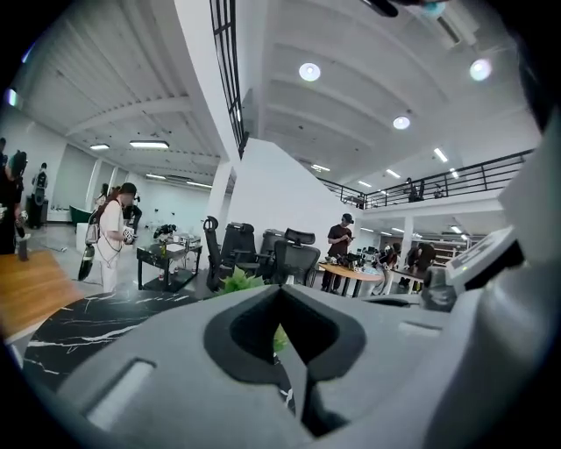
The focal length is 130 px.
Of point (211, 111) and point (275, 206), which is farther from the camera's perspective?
point (275, 206)

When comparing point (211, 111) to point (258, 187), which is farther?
point (258, 187)

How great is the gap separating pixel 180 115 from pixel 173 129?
56.1 cm

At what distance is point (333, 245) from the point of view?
234.9 centimetres

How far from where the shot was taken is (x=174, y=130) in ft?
5.878

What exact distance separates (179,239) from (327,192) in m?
3.861

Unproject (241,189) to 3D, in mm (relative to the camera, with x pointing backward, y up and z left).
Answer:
(-3312, 868, 992)

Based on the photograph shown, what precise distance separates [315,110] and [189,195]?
5575mm

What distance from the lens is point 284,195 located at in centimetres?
349.5

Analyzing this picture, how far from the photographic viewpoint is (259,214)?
331.7cm

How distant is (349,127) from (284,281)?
5.717 metres

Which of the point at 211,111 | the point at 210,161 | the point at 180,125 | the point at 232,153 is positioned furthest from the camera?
the point at 210,161

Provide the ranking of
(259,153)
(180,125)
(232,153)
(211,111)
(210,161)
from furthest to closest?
(259,153), (210,161), (232,153), (180,125), (211,111)

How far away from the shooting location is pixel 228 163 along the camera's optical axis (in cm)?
257.4

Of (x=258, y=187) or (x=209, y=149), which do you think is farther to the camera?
(x=258, y=187)

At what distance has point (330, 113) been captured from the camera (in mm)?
3713

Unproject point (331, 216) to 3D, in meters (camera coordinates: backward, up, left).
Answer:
(-3.809, 0.209, -1.568)

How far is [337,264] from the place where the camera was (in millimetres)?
1857

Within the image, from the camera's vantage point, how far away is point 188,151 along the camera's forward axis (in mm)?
2647

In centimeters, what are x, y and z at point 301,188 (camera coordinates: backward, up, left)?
(-362.7, 99.0, -63.1)

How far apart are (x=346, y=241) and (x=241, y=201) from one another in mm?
2596

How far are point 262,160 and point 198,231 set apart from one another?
3406 mm

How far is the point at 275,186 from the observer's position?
3.471m
